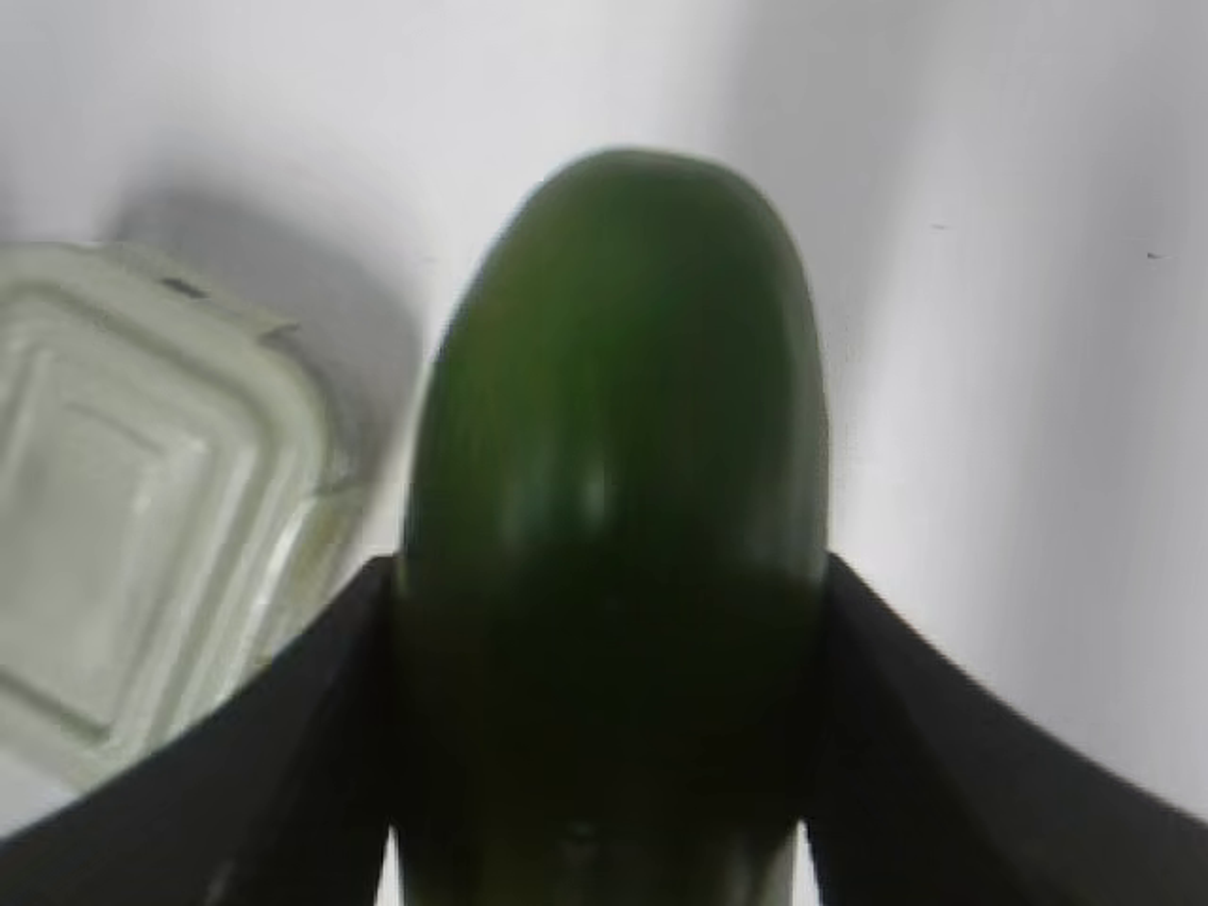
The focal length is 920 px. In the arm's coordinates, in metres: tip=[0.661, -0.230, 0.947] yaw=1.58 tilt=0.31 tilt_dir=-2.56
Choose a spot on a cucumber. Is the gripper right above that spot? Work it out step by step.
Cucumber: pixel (612, 512)
Spot straight below the gripper: (599, 613)
Error right in the image ≈ 0.006 m
Error up in the image ≈ 0.022 m
Image right, in the arm's axes = (cos(yaw), sin(yaw)) = (cos(1.58), sin(1.58)) = (-0.009, 1.000)
Image up, in the arm's axes = (-sin(yaw), cos(yaw)) = (-1.000, -0.009)
Move = error right · image right + error up · image up = 0.006 · (-0.009, 1.000) + 0.022 · (-1.000, -0.009) = (-0.022, 0.006) m
New position = tip + move = (0.661, -0.230) + (-0.022, 0.006) = (0.639, -0.224) m
Length of the move = √((-0.022)² + 0.006²) = 0.023 m
Lined up (within 0.02 m)? 0.023 ≥ 0.02, so no
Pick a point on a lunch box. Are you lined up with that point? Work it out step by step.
Lunch box: pixel (142, 512)
Spot straight below the gripper: (599, 613)
Error right in the image ≈ -0.130 m
Error up in the image ≈ -0.018 m (measured in the arm's xy plane; from this camera angle, the point appears above the landing spot)
Image right, in the arm's axes = (cos(yaw), sin(yaw)) = (cos(1.58), sin(1.58)) = (-0.009, 1.000)
Image up, in the arm's axes = (-sin(yaw), cos(yaw)) = (-1.000, -0.009)
Move = error right · image right + error up · image up = -0.130 · (-0.009, 1.000) + (-0.018) · (-1.000, -0.009) = (0.019, -0.130) m
New position = tip + move = (0.661, -0.230) + (0.019, -0.130) = (0.680, -0.360) m
Length of the move = √(0.019² + (-0.130)²) = 0.131 m
Lined up (within 0.02 m)? 0.131 ≥ 0.02, so no
